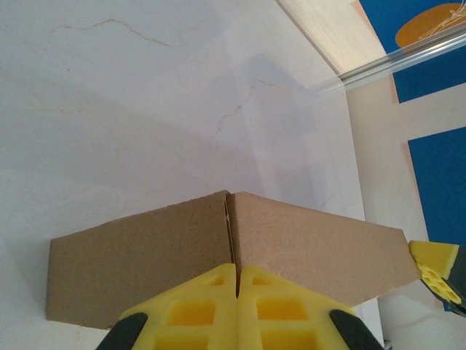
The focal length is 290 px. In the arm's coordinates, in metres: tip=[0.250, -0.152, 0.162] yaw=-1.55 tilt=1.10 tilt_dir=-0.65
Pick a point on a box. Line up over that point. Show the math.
Box: at (107, 267)
Going straight down, the gripper lands at: (153, 279)
Error right in the picture: about -0.004 m
Error up in the picture: about 0.005 m
Picture right, in the arm's axes = (cos(yaw), sin(yaw)) = (cos(-1.55), sin(-1.55)) = (0.021, -1.000)
Picture up, in the arm's axes = (-sin(yaw), cos(yaw)) = (1.000, 0.021)
Move = error right * picture right + error up * picture up = -0.004 * (0.021, -1.000) + 0.005 * (1.000, 0.021) = (0.005, 0.004) m
New position = tip + move = (0.250, -0.152) + (0.005, 0.004) = (0.255, -0.148) m
Distance to move = sqrt(0.005^2 + 0.004^2) = 0.006 m
Lined up to begin with (within 0.02 m)? 0.006 < 0.02, so yes
